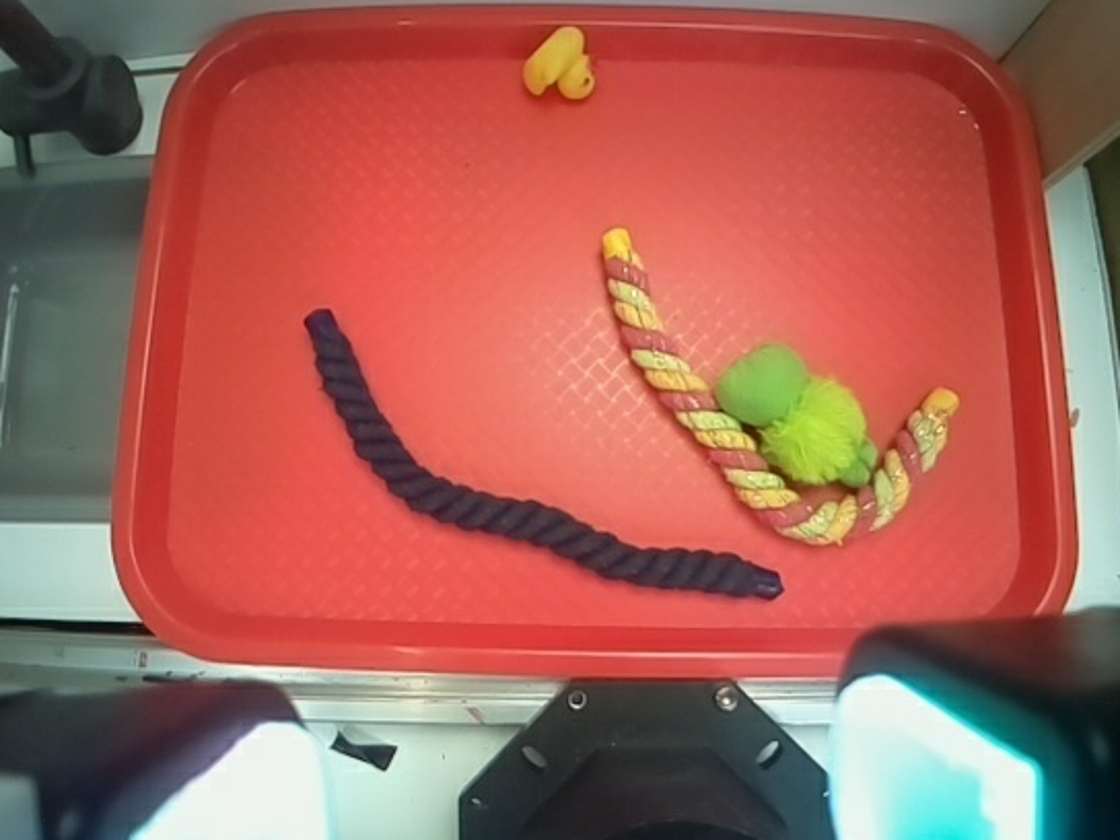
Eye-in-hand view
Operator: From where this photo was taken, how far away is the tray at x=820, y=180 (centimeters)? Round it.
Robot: 30
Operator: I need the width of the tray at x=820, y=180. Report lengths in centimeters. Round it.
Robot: 40
